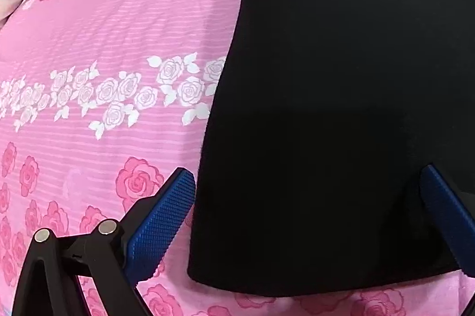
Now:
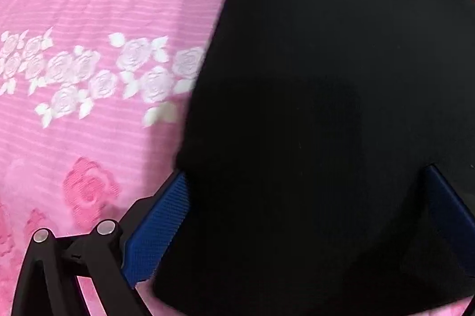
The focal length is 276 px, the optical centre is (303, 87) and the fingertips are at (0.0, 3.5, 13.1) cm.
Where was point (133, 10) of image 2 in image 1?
[166, 36]
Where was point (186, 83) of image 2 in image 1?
[214, 87]
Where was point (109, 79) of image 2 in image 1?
[151, 93]
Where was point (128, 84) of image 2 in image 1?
[167, 94]
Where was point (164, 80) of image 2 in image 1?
[197, 87]
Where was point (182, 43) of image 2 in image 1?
[210, 55]
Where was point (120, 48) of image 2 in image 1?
[158, 67]
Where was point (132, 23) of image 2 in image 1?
[166, 47]
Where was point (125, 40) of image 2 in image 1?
[161, 61]
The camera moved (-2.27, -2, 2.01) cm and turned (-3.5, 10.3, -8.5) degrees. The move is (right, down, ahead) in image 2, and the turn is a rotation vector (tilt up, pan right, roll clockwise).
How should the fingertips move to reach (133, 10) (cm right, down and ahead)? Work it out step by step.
Same point in image 1: (166, 36)
Lens distortion: too large to triangulate
Depth by eye: about 16.4 cm
Right of the camera: about -12.1 cm
Down from the camera: about -5.5 cm
Offset = (right, down, depth) - fingertips = (-12.1, -5.5, 16.4) - (0.0, 3.5, 13.1) = (-12.1, -9.0, 3.3) cm
If I closed now, would that point be between the fingertips? no
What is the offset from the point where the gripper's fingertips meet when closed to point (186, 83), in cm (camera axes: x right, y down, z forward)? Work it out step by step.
Same point in image 1: (214, 87)
Lens distortion: small
Without the rotation = (214, 87) rotated by (3.5, -10.3, 8.5) degrees = (157, 51)
Parallax in y = 51 - 83 = -32 px
Pixels from centre = 51 - 87 = -36 px
Depth = (focal length * move down - pixels from centre * move ahead) / parallax = (276 * (-2) - (-36) * 2.01) / (-32) = (-552 - (-72.36)) / (-32) = -479.64 / (-32) = 15.0 cm
Right of the camera: about -6.8 cm
Down from the camera: about -0.2 cm
Offset = (right, down, depth) - fingertips = (-6.8, -0.2, 15.0) - (0.0, 3.5, 13.1) = (-6.8, -3.7, 1.9) cm
If I closed now, would that point be between the fingertips? no
